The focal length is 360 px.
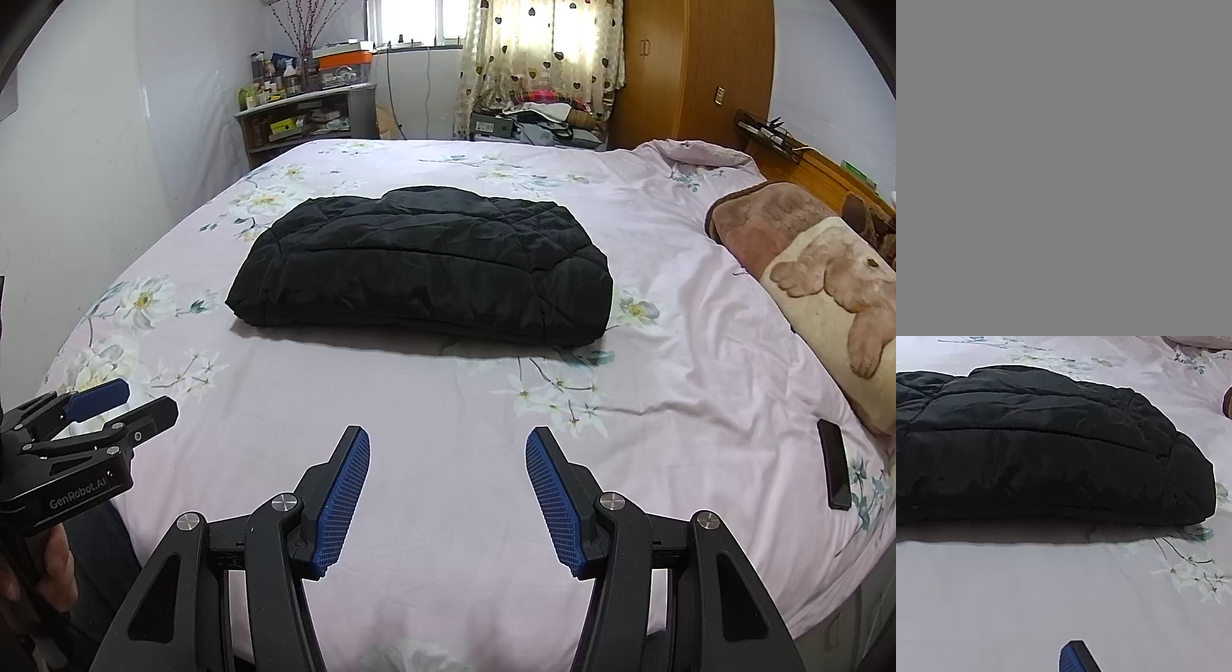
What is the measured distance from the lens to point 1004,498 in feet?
1.130

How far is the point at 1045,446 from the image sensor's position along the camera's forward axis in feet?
1.195

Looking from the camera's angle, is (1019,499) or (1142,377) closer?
(1019,499)

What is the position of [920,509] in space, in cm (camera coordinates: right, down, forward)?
(-13.5, 0.4, 31.9)

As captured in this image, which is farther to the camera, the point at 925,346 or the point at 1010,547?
the point at 925,346

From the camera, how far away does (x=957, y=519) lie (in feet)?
1.206

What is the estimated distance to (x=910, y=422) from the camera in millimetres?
339

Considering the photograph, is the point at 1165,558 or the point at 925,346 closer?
the point at 1165,558

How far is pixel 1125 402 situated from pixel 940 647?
419 millimetres

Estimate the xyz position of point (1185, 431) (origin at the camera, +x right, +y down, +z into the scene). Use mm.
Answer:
(271, -160, 738)

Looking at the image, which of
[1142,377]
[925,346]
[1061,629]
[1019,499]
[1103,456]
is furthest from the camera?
[1142,377]

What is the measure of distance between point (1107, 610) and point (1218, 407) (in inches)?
35.44

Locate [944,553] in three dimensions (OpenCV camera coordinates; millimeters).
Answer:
(-116, 48, 329)

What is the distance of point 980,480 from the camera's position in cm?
33.1

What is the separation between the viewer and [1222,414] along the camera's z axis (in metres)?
0.975

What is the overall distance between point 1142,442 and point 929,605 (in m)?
0.312

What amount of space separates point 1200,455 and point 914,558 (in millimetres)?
406

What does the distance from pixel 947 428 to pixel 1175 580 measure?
0.299 meters

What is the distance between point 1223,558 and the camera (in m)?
0.458

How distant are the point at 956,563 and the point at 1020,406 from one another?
7.28 inches

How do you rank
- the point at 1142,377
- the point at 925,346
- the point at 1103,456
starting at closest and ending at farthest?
the point at 1103,456 → the point at 925,346 → the point at 1142,377

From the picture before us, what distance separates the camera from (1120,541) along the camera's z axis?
1.376 ft

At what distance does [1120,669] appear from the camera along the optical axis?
288 mm
